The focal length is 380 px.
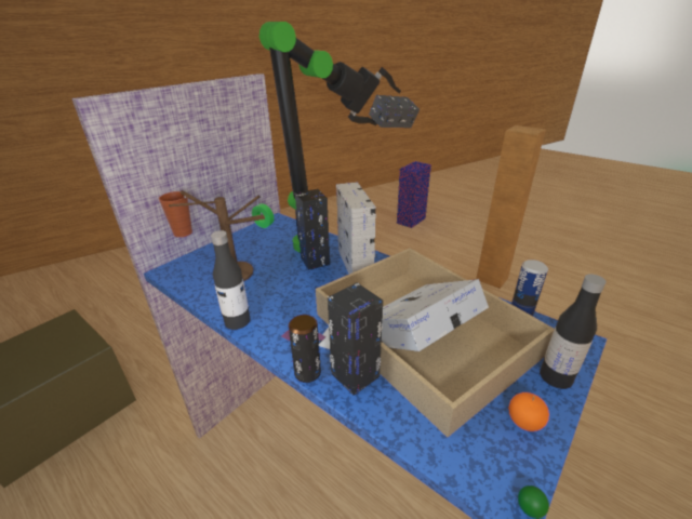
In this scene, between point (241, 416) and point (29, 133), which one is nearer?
point (241, 416)

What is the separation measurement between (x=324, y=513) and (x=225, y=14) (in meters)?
2.751

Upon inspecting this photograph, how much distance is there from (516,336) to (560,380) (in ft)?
0.430

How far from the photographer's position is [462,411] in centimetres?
63.0

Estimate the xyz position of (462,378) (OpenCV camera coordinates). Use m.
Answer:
(0.225, 0.231, 0.741)

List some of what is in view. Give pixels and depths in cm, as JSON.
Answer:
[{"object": "cup", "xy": [176, 214], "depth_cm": 102.2}, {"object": "box", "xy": [355, 226], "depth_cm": 94.0}, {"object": "can", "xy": [529, 285], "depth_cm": 83.8}]

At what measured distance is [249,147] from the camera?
1.215m

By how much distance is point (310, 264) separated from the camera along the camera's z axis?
1.069 meters

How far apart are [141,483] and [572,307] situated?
57.93 inches

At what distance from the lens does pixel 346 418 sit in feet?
2.219

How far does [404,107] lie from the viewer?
3.776ft

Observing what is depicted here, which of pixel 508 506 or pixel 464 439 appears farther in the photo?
pixel 464 439

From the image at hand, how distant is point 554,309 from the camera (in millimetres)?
2090

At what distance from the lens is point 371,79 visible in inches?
40.32

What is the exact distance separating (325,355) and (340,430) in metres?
0.836

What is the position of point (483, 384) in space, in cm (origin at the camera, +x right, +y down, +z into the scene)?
(23.1, 20.9, 64.0)

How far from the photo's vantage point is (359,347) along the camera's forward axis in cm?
65.8

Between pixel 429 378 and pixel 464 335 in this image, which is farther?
pixel 464 335
